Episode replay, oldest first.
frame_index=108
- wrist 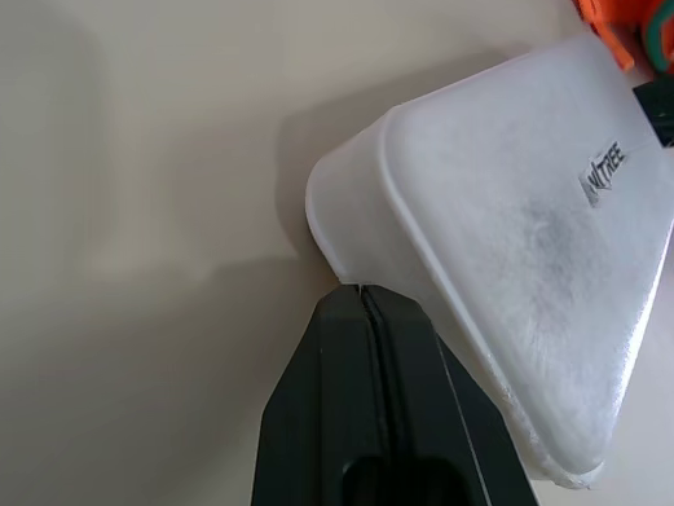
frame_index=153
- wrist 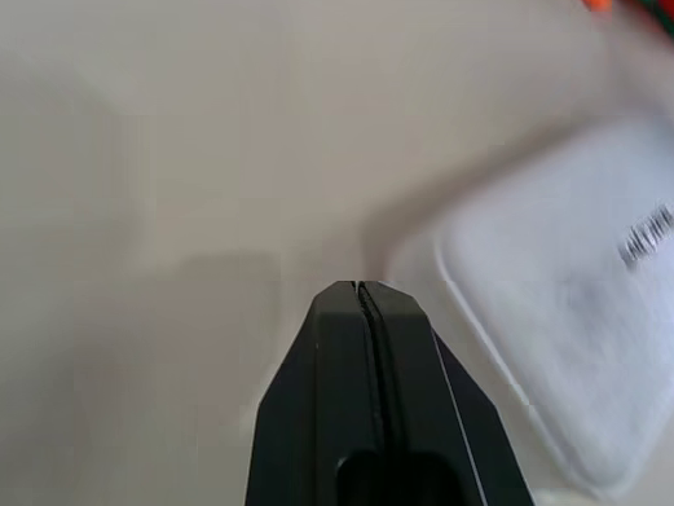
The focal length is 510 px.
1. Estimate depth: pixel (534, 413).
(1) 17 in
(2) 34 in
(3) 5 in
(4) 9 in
3
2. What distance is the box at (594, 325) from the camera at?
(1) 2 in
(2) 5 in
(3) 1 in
2
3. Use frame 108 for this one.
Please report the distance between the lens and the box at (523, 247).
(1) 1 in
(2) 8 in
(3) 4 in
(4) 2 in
3
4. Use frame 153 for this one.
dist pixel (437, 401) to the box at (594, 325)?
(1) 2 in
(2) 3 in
2
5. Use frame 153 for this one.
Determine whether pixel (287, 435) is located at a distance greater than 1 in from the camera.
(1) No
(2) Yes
2
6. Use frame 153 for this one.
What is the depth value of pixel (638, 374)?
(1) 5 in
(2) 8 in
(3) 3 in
1
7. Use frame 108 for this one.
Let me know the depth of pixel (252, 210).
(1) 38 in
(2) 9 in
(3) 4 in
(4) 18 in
3
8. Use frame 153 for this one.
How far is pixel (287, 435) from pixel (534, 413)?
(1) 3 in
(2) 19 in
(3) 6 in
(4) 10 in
1
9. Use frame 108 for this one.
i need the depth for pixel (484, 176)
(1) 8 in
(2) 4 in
2
